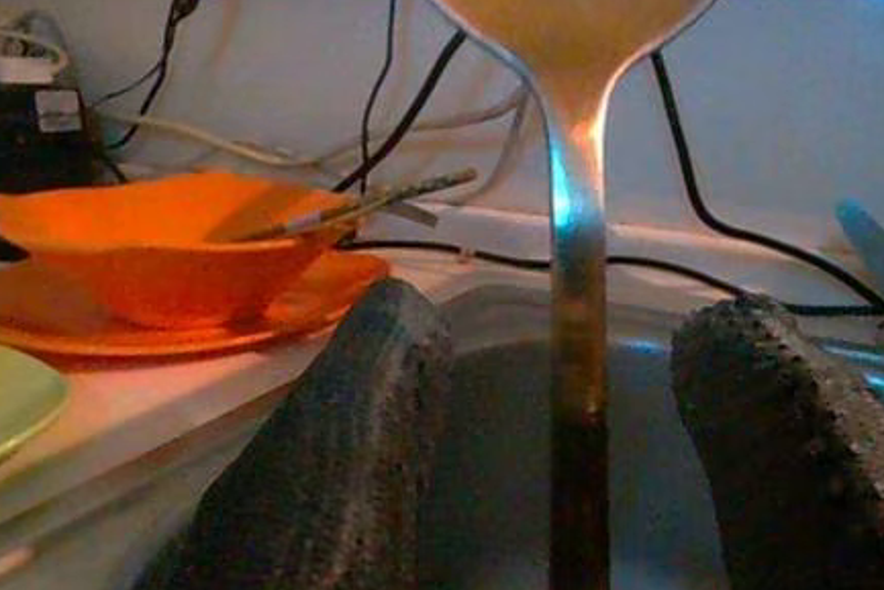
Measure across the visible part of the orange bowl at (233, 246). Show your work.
True span ≈ 13.1 cm
Endpoints: (45, 264), (338, 237)
Apparent span = √((338 - 45)² + (264 - 237)²) = 294 px
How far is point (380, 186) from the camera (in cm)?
58.1
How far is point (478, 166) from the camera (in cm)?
55.5
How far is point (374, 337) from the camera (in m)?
0.09
